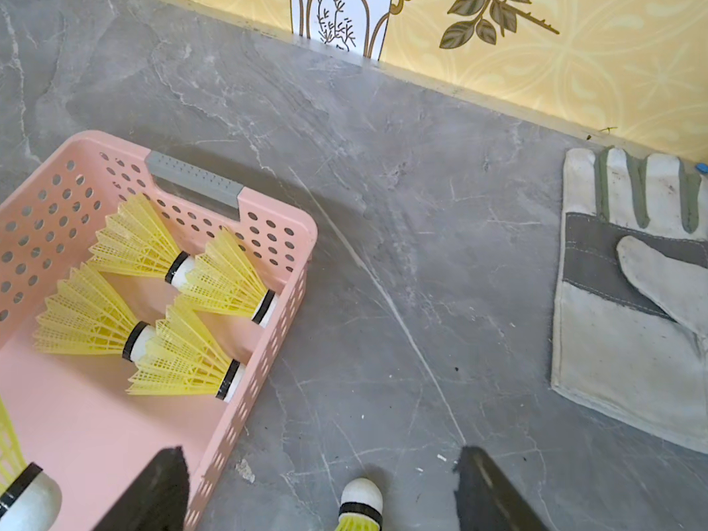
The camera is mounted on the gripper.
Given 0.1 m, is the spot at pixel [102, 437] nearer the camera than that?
no
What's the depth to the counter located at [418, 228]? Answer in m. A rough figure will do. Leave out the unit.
0.42
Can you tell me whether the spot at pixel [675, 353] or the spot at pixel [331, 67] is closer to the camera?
spot at pixel [675, 353]
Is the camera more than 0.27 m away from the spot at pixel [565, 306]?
yes
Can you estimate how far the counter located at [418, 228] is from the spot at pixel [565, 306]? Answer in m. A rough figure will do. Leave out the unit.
0.13
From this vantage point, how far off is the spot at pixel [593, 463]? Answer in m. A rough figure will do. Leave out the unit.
0.34
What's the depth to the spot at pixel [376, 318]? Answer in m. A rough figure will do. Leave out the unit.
0.37
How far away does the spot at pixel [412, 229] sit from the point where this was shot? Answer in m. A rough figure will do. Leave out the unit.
0.42
